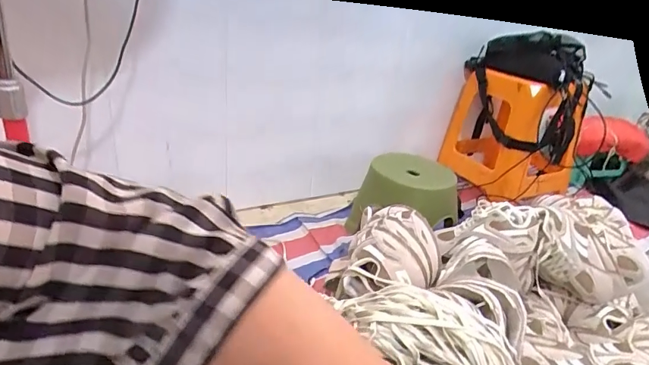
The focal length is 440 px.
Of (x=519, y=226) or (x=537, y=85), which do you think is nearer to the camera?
(x=519, y=226)

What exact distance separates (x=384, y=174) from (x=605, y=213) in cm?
59.6

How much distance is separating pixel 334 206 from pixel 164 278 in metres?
1.52

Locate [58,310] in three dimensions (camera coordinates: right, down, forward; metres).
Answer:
(-0.114, 0.055, 0.188)

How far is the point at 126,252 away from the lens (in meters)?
0.20

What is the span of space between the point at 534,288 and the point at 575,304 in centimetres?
8.9

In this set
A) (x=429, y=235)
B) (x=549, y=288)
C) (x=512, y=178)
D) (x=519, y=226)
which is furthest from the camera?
(x=512, y=178)

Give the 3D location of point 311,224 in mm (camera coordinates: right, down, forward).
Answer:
(-43, 146, 1516)

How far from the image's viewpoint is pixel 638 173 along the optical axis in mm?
1952

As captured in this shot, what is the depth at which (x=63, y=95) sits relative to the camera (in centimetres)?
108.7

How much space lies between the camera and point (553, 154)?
1.47m

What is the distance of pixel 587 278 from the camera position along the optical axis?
0.94 metres

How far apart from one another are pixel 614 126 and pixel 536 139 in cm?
71.7

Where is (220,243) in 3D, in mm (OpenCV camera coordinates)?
(-53, 31, 221)

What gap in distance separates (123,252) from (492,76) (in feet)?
5.29

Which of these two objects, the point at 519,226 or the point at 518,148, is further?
the point at 518,148

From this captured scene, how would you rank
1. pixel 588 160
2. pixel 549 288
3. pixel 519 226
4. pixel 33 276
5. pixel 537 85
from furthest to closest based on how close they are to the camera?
pixel 588 160, pixel 537 85, pixel 549 288, pixel 519 226, pixel 33 276

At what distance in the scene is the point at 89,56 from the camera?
109.5 cm

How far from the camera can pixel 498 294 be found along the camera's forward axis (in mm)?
705

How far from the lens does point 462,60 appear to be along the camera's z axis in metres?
1.67

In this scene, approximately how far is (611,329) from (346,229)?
78.5cm

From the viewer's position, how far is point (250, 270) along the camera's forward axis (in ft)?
0.71

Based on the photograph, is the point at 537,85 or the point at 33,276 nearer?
the point at 33,276
